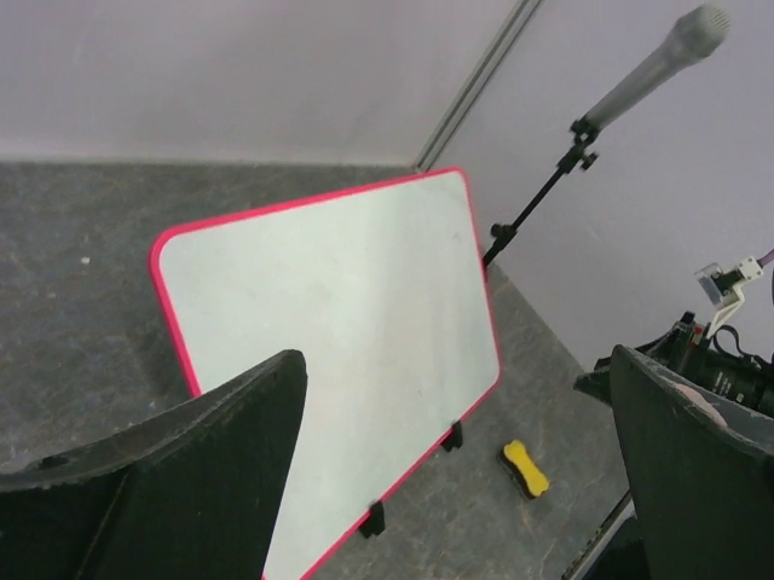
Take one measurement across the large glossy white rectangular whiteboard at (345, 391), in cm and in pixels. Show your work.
Actual span ~ 28.7 cm
Edge pixels: (303, 200), (370, 503)
Span in the image = sqrt((370 - 303)**2 + (503 - 200)**2) = 310 px
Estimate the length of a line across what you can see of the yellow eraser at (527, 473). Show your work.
Actual span ~ 7.3 cm
Edge pixels: (506, 444), (541, 493)
Span in the image = sqrt((541 - 506)**2 + (493 - 444)**2) = 60 px
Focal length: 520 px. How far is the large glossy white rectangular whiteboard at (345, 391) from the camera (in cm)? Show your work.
Distance from the camera = focal length * actual span / span in the image = 520 * 28.7 / 310 = 48.1 cm
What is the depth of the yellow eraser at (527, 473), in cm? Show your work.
Distance from the camera = focal length * actual span / span in the image = 520 * 7.3 / 60 = 63.3 cm
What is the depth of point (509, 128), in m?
0.976
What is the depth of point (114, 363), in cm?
48.1
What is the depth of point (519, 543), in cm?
60.1
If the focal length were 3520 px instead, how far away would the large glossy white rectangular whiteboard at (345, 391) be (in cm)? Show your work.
Distance from the camera = focal length * actual span / span in the image = 3520 * 28.7 / 310 = 325.9 cm
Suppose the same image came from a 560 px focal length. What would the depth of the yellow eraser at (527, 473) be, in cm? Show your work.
Distance from the camera = focal length * actual span / span in the image = 560 * 7.3 / 60 = 68.1 cm
